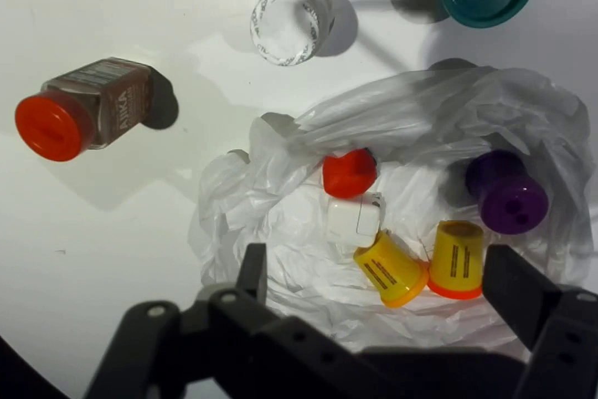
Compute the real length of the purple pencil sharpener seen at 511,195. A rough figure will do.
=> 67 mm.
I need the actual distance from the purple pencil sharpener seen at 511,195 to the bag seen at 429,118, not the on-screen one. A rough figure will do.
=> 81 mm.
